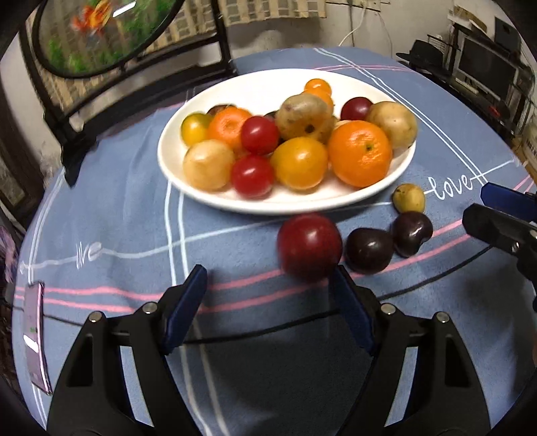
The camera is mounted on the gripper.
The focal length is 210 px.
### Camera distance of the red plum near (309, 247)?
3.9 in

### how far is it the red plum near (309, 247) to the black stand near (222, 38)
13.0 in

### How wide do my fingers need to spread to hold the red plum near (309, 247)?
1.4 in

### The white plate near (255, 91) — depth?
9.7 in

